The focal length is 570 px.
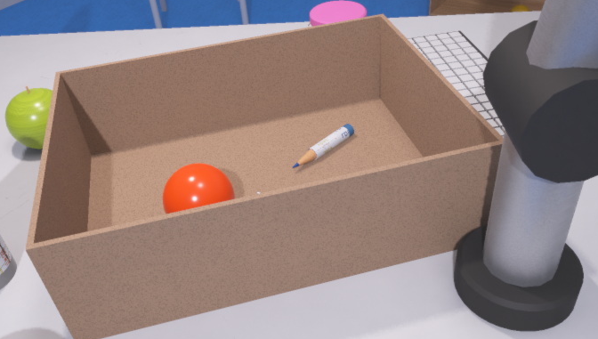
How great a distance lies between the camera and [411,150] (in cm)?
68.8

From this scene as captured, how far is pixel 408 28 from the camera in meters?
0.963

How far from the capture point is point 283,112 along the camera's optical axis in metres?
0.766

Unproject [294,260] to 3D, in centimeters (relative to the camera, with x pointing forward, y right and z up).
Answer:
(51.0, -0.4, -8.1)

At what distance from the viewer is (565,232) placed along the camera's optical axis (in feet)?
1.453

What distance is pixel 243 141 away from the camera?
73.0 centimetres

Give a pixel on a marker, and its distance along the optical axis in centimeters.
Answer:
[327,144], 68.8 centimeters

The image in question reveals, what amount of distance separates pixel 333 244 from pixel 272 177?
178 mm

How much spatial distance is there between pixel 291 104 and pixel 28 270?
0.373m

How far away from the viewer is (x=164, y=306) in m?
0.503

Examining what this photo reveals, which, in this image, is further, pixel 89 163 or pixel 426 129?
pixel 89 163

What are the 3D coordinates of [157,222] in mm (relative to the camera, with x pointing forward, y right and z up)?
(447, -110, -42)

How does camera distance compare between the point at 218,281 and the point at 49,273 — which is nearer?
the point at 49,273

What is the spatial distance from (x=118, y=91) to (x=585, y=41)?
0.522m

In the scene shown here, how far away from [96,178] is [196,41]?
38.1 cm

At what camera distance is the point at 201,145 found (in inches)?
28.77

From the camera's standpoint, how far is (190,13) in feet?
9.266
